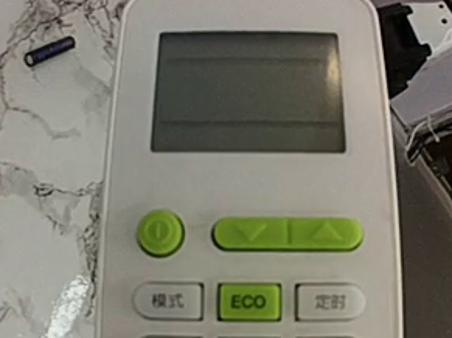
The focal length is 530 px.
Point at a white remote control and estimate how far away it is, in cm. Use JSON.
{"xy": [246, 287], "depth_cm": 8.9}
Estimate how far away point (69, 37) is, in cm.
34.8
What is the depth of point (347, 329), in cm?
8.8
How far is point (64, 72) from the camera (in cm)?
34.7
